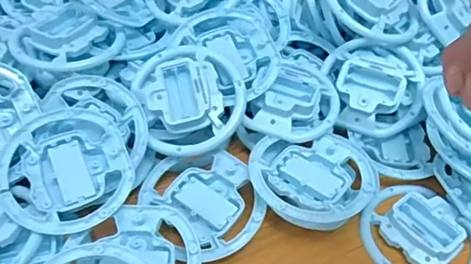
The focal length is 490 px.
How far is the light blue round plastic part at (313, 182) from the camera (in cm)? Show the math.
Opposite edges: (250, 181), (379, 181)
Real size ≈ 11.1 cm
Size in the image = 379 - 250 = 129 px
Distance from the camera = focal length × real size / size in the image = 490 × 11.1 / 129 = 42.2 cm
